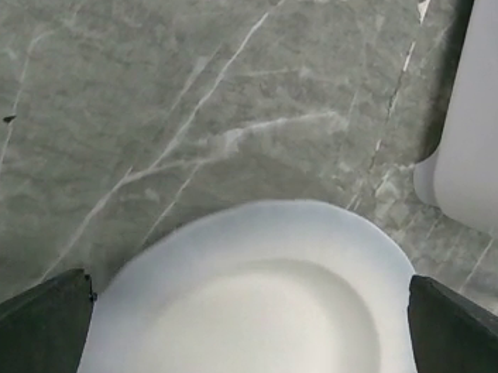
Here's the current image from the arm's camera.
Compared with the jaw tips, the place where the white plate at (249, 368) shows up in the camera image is lower.
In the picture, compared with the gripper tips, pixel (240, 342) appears lower.
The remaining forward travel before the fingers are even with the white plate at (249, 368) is 0.05 m.
